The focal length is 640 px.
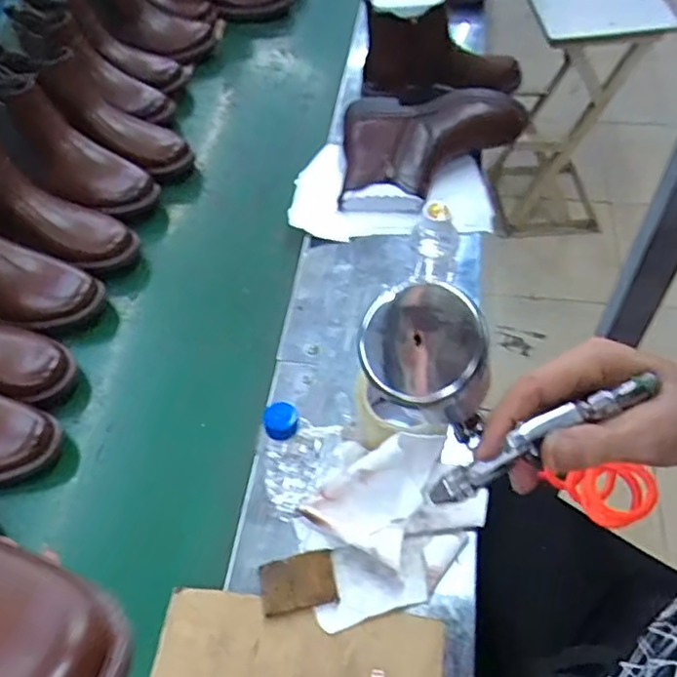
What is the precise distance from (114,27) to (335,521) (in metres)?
1.07

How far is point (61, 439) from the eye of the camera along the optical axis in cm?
72.1

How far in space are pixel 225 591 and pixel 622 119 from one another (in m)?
1.90

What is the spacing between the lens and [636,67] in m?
1.56

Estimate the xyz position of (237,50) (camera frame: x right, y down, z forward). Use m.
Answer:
(-0.206, -0.589, 1.302)

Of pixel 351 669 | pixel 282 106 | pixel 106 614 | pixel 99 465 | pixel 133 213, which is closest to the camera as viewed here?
pixel 106 614

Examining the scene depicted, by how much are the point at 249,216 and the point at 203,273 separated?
116 mm

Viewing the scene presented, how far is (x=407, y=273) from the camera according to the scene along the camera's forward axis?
785 millimetres

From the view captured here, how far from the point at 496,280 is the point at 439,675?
132.3 centimetres

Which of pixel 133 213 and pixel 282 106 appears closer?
pixel 133 213

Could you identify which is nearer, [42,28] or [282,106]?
[42,28]

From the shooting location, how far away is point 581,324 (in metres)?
1.63

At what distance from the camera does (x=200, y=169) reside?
104.1 cm

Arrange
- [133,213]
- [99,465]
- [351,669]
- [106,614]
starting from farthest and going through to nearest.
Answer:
[133,213], [99,465], [351,669], [106,614]

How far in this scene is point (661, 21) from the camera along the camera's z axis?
1.52 m

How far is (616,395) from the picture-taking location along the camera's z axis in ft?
1.08

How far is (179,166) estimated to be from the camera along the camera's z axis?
102.2 cm

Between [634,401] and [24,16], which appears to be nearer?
[634,401]

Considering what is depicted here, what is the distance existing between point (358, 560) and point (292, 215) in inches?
19.48

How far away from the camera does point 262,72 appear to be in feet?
4.18

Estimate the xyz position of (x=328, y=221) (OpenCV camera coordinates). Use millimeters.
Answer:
(-14, -162, 887)

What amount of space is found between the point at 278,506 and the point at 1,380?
368 mm

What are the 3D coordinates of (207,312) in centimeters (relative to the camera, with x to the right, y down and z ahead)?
(-17.4, -3.4, 84.7)
